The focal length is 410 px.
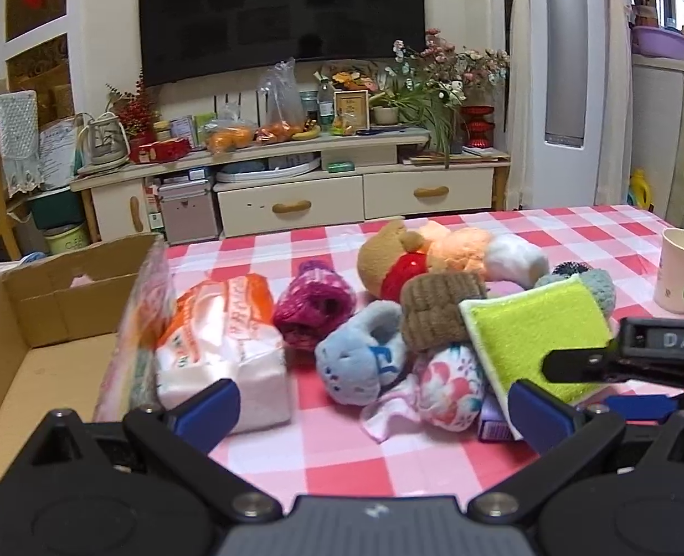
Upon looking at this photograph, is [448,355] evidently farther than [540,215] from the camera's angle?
No

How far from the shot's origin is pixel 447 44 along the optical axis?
142.0 centimetres

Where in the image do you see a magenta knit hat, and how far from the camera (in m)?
(312,308), 0.307 m

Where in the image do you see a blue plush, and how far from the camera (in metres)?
(362,358), 0.269 metres

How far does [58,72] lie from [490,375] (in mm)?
1968

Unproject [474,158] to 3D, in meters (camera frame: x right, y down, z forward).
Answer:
(0.479, -0.439, 1.416)

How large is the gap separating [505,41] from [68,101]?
6.116 feet

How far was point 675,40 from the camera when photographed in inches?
43.65

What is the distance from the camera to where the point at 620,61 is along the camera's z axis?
3.545 ft

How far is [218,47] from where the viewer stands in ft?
4.363

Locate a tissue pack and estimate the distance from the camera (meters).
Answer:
[229, 341], 0.259 meters

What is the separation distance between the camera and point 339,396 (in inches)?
10.91

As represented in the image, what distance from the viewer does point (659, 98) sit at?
128.3 cm

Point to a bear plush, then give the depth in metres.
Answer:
(392, 258), 0.364 metres

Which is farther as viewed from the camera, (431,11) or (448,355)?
(431,11)

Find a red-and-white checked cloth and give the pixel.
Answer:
[351, 458]

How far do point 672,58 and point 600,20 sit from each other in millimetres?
542

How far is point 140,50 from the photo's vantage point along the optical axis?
1286mm

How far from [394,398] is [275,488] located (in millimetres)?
101

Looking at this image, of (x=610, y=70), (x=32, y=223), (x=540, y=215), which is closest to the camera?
(x=540, y=215)

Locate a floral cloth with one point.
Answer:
(445, 386)

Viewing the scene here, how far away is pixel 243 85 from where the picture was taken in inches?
56.85

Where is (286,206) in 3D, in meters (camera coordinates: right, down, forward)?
(-0.188, -0.239, 1.380)
